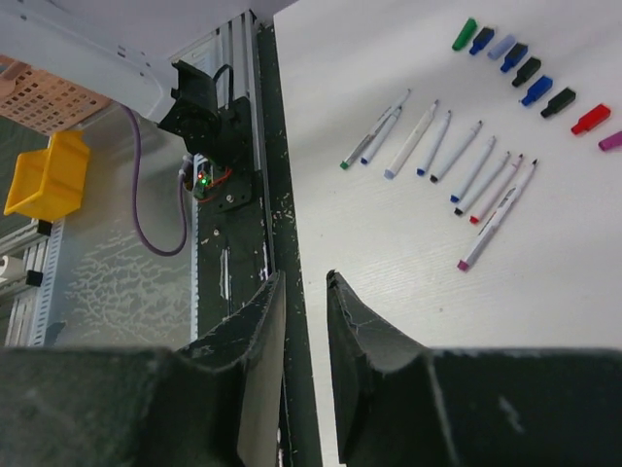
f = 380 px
To reach the small pink pen cap at (609, 143), the hand has to go right.
